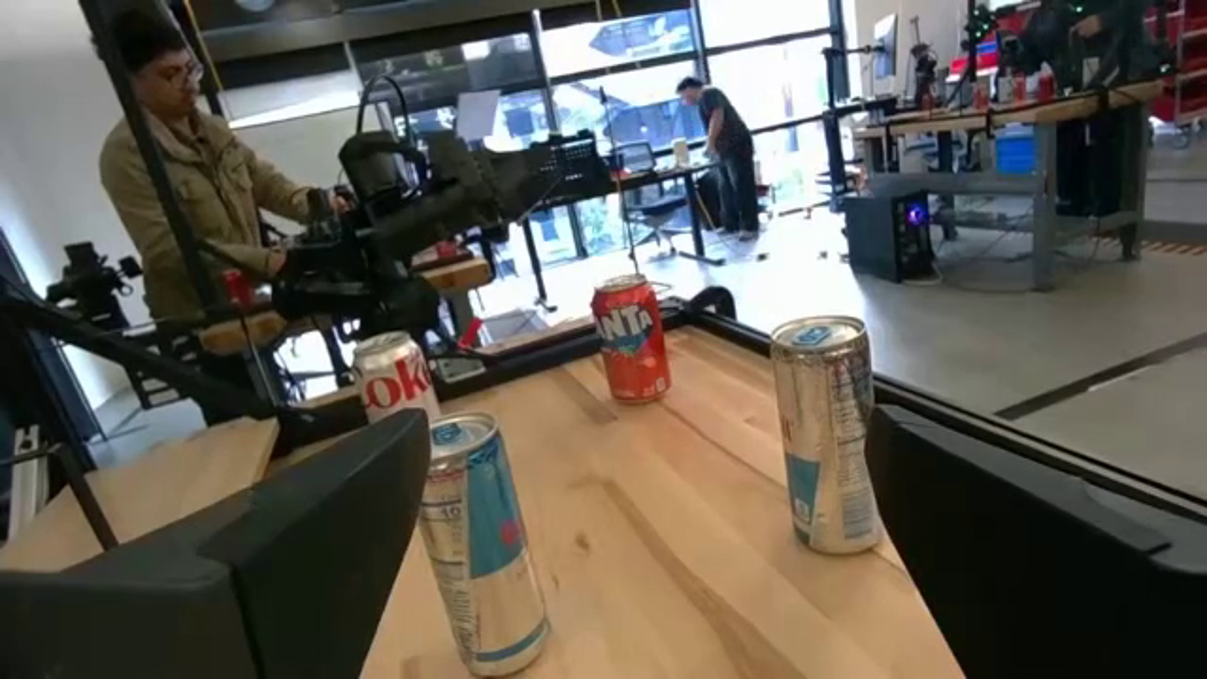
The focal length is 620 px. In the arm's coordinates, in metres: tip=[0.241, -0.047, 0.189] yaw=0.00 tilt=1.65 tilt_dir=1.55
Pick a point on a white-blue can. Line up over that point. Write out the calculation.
White-blue can: pixel (479, 547)
Spot straight below the gripper: below the picture
Offset right in the picture ≈ -0.094 m
Offset up in the picture ≈ 0.161 m
Picture right, in the arm's axes = (cos(yaw), sin(yaw)) = (cos(0.00), sin(0.00)) = (1.000, 0.000)
Picture up, in the arm's axes = (-sin(yaw), cos(yaw)) = (0.000, 1.000)
Move = offset right · picture right + offset up · picture up = -0.094 · (1.000, 0.000) + 0.161 · (0.000, 1.000) = (-0.094, 0.161) m
New position = tip + move = (0.241, -0.047) + (-0.094, 0.161) = (0.147, 0.114) m
Distance to move = √((-0.094)² + 0.161²) = 0.186 m
Lined up before the move (within 0.02 m)? 0.186 ≥ 0.02, so no
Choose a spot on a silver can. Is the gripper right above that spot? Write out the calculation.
Silver can: pixel (826, 463)
Spot straight below the gripper: below the picture
Offset right in the picture ≈ 0.092 m
Offset up in the picture ≈ 0.210 m
Picture right, in the arm's axes = (cos(yaw), sin(yaw)) = (cos(0.00), sin(0.00)) = (1.000, 0.000)
Picture up, in the arm's axes = (-sin(yaw), cos(yaw)) = (0.000, 1.000)
Move = offset right · picture right + offset up · picture up = 0.092 · (1.000, 0.000) + 0.210 · (0.000, 1.000) = (0.092, 0.210) m
New position = tip + move = (0.241, -0.047) + (0.092, 0.210) = (0.333, 0.163) m
Distance to move = √(0.092² + 0.210²) = 0.229 m
Lined up (within 0.02 m)? 0.229 ≥ 0.02, so no
